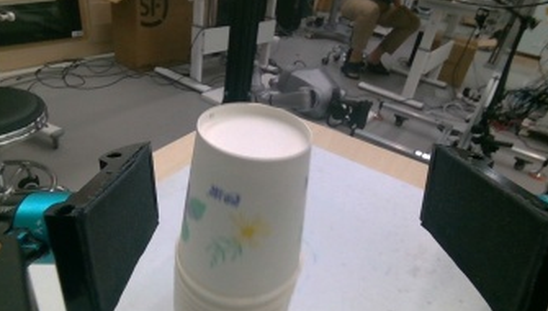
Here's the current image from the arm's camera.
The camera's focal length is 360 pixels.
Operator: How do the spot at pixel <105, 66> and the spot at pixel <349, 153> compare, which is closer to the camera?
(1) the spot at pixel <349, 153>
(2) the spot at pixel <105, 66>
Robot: (1)
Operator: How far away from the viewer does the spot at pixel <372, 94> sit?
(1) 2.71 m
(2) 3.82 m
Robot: (1)
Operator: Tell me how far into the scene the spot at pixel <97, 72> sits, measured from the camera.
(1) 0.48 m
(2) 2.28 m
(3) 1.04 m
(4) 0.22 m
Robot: (2)
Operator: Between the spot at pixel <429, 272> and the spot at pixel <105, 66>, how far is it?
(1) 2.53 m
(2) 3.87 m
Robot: (1)
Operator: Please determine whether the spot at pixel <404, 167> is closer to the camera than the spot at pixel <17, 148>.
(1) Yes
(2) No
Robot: (1)
